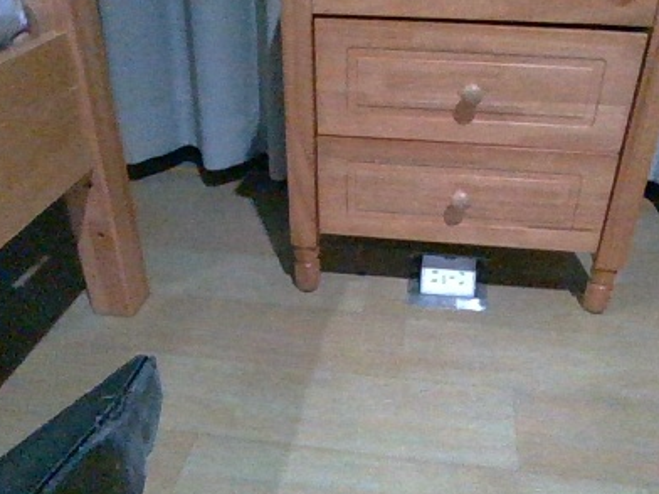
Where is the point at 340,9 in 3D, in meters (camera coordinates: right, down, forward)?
(0.013, -0.264, 0.743)

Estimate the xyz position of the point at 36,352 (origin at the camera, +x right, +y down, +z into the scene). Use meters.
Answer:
(-0.375, 0.135, 0.876)

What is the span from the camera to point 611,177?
789 millimetres

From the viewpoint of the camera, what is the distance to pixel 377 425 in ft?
2.490

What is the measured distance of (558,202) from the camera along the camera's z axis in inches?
32.48

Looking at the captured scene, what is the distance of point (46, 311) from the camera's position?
938mm

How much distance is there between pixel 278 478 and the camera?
0.699m

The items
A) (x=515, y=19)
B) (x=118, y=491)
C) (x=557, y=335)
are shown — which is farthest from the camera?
(x=557, y=335)

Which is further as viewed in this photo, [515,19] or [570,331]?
[570,331]

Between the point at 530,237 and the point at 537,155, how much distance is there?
11.9 cm

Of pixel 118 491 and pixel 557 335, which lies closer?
pixel 118 491

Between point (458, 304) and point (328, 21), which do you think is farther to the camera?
point (458, 304)

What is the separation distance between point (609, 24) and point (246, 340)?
579mm

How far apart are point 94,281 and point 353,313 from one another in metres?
0.345

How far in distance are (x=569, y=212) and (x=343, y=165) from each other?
291 millimetres

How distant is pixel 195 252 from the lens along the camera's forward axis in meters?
1.075

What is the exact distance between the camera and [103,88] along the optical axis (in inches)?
30.24

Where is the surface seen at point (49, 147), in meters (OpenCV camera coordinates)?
(-0.291, -0.104, 0.711)

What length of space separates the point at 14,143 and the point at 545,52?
0.562m

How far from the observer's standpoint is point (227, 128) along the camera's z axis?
3.882 feet

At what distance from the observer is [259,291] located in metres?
0.985

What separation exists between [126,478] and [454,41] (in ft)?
2.377

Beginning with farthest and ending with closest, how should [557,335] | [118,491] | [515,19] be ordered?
[557,335]
[515,19]
[118,491]
